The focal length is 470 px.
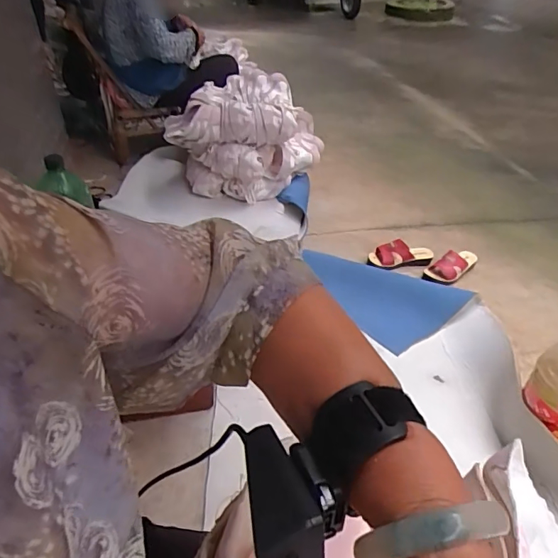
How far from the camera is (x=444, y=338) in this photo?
1.313 m

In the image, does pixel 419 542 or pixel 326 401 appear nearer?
pixel 419 542

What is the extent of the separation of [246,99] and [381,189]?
0.653m

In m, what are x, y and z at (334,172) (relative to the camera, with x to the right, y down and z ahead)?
(0.228, -0.442, 1.949)

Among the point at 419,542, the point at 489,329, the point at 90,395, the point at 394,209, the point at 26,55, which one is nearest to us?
the point at 419,542

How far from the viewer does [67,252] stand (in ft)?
0.712

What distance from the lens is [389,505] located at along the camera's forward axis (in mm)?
194

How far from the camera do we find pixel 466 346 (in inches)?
50.56

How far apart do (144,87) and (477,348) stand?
152.5 cm

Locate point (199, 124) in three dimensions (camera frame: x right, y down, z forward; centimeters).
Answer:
(-27.7, -53.6, 163.4)

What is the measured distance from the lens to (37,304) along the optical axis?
0.680 feet

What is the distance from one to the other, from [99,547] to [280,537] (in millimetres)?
111

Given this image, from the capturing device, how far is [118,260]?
0.769ft

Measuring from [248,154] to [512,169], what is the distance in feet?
4.252

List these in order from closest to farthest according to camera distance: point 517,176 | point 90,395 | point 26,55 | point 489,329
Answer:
point 90,395, point 489,329, point 26,55, point 517,176

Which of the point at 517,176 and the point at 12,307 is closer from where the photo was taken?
the point at 12,307

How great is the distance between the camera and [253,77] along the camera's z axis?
1.785 m

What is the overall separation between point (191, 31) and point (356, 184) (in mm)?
882

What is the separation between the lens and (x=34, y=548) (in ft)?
0.641

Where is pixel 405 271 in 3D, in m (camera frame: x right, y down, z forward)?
(0.417, -0.025, 1.558)

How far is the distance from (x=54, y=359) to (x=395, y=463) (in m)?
0.160

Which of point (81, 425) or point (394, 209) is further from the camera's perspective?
point (394, 209)

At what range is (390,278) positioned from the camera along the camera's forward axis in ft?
4.840
